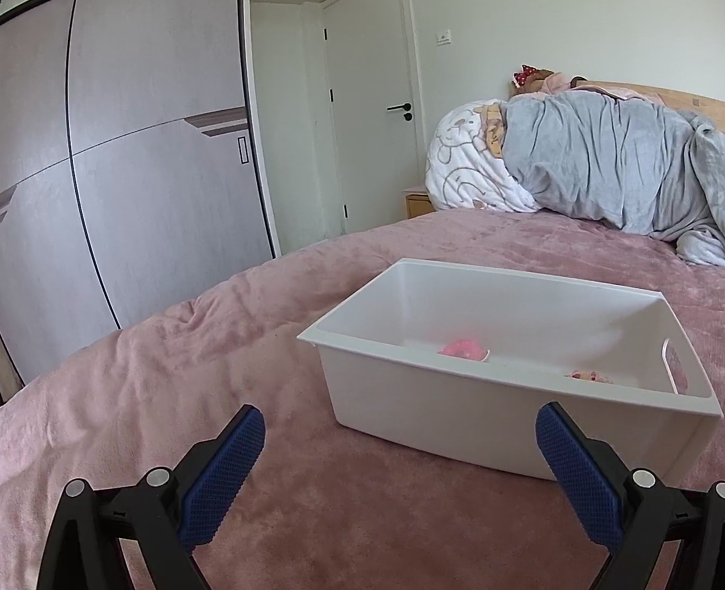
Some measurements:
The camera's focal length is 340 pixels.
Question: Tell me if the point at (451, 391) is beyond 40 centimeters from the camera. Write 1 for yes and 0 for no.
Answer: 0

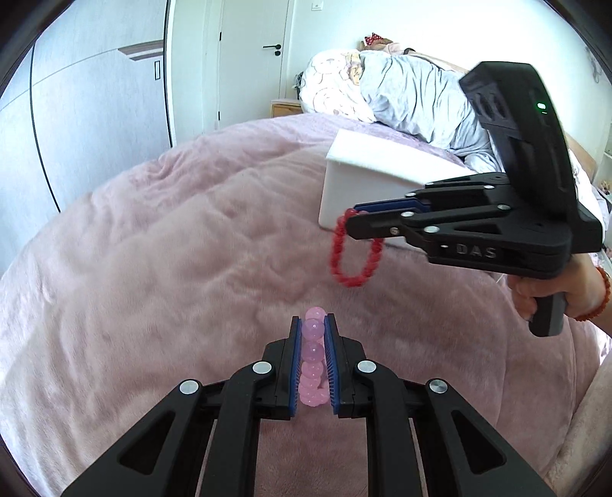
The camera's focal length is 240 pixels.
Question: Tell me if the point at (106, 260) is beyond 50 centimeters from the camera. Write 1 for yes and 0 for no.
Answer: 0

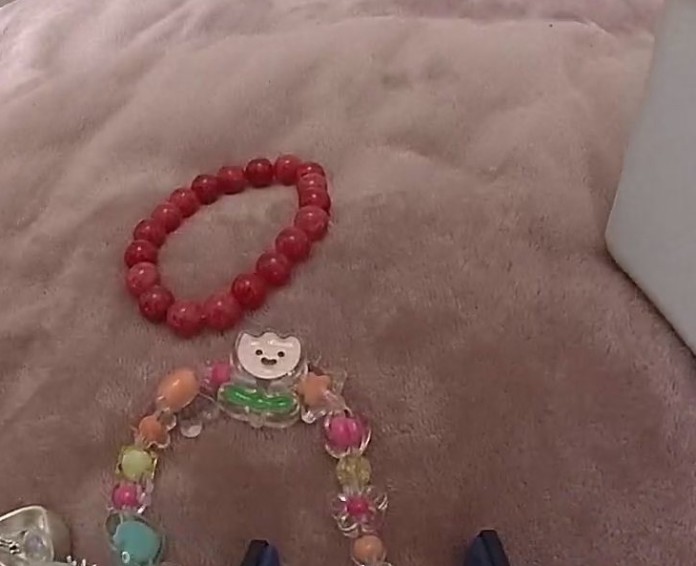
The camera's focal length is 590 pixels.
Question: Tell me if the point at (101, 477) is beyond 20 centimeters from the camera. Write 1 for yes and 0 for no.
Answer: 0

